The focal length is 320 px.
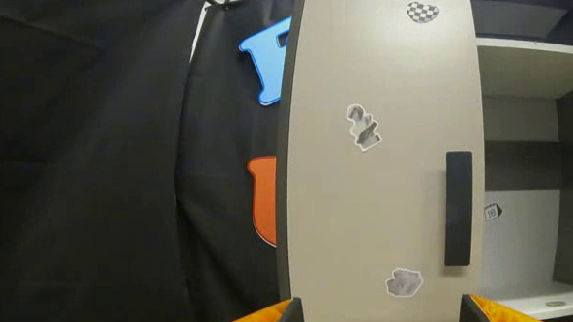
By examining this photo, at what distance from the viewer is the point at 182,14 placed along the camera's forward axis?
2.849ft

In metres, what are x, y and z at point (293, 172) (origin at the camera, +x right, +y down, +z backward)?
(0.008, 0.016, -0.375)

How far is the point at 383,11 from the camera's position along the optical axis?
13.92 inches

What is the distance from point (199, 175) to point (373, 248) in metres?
0.68

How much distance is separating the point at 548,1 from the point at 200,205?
1.00m

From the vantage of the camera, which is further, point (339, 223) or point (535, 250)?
point (535, 250)

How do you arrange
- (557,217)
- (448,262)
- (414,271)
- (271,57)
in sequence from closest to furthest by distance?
(448,262) → (414,271) → (557,217) → (271,57)

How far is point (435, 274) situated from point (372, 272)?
7.5 centimetres

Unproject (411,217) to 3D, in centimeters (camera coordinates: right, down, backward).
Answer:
(13.8, 7.3, -32.0)

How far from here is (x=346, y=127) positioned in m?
0.36

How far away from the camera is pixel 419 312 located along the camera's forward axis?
306mm

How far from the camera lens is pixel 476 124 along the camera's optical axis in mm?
298

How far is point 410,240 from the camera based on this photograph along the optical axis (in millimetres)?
319

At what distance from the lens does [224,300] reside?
0.86m

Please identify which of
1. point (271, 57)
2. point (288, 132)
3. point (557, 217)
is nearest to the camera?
point (288, 132)

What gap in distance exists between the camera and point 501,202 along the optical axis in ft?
1.61

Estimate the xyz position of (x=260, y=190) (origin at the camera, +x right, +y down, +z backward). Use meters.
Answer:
(-0.072, 0.088, -0.842)

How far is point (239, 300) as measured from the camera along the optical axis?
84.2 cm

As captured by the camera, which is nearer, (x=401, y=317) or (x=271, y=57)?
(x=401, y=317)

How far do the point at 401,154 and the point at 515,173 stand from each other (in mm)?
349

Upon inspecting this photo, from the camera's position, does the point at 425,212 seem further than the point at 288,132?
No

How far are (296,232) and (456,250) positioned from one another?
0.19m

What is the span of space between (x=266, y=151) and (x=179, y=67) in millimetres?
410
